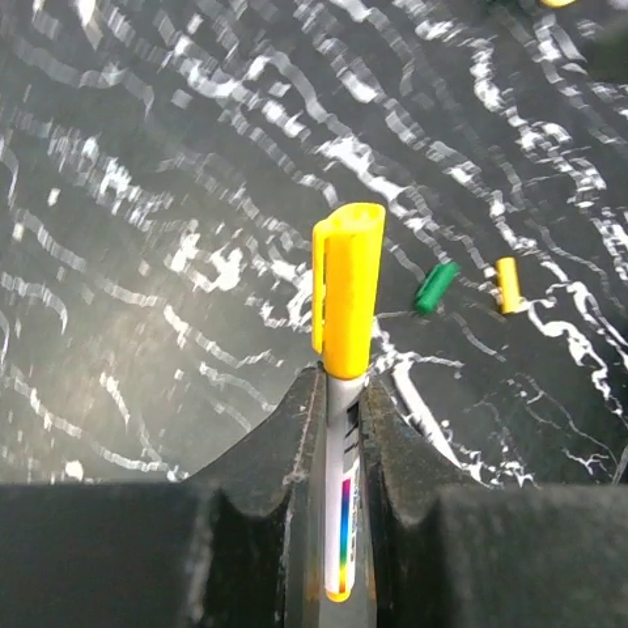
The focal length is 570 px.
<question>From the camera's view, if a tape measure were pulled out from the green pen cap near 440,278 to reach the gripper, which way would it extend, right or left?
A. right
B. left</question>
<answer>B</answer>
<question>Suppose two grippers wait at opposite side edges of the image. Which one, right or left, has the longer reach to the green pen cap near 440,278?
A. right
B. left</question>
<answer>B</answer>
